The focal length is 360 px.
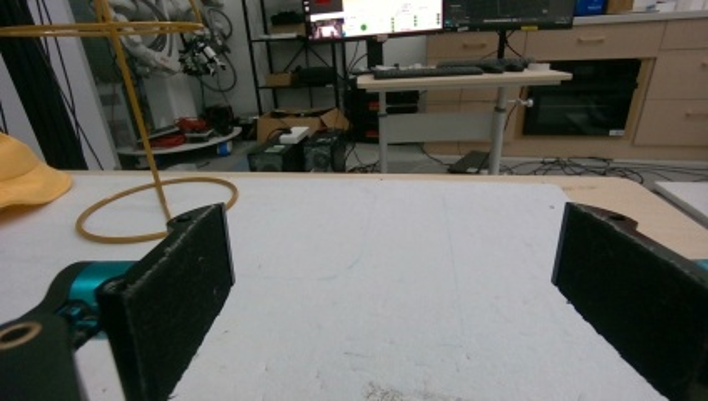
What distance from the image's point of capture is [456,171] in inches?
85.51

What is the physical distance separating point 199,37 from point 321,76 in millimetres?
969

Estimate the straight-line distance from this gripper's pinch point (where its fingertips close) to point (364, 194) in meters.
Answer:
0.291

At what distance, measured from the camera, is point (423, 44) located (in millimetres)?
2670

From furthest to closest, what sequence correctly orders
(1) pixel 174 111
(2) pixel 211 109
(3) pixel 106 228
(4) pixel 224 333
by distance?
1. (2) pixel 211 109
2. (1) pixel 174 111
3. (3) pixel 106 228
4. (4) pixel 224 333

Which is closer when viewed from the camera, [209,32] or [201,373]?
[201,373]

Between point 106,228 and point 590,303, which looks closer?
point 590,303

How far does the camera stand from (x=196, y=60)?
8.904ft

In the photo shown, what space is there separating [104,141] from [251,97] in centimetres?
149.6

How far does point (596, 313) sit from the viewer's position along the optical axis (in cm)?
8.5

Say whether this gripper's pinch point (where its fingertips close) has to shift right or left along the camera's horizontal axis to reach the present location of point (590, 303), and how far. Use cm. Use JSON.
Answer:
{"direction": "right", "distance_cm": 4.8}

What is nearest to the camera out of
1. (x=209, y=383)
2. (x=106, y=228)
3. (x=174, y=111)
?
(x=209, y=383)

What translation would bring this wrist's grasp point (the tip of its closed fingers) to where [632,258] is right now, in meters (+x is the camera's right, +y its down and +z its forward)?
(0.049, 0.006, -0.038)

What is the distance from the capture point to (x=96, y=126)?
76.41 inches

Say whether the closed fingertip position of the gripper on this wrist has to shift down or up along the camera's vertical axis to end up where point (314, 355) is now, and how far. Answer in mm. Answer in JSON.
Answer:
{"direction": "down", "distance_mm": 80}

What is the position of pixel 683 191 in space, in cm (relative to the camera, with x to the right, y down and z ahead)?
(153.4, -4.0, 167.5)

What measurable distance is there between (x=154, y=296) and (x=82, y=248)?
33.7 centimetres

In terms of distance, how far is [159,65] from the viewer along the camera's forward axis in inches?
99.29

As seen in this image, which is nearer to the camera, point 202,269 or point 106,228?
point 202,269

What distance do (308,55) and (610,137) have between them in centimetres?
239.4

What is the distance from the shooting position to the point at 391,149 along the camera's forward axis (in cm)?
282.9

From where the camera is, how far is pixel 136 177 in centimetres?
49.4

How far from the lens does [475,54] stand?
2286 millimetres

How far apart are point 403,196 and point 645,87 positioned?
2513mm

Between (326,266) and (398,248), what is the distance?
0.062m

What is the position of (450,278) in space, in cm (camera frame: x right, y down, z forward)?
(6.8, 5.6, 25.8)

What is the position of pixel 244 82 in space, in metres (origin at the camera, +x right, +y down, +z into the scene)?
(-0.990, -1.064, 3.288)
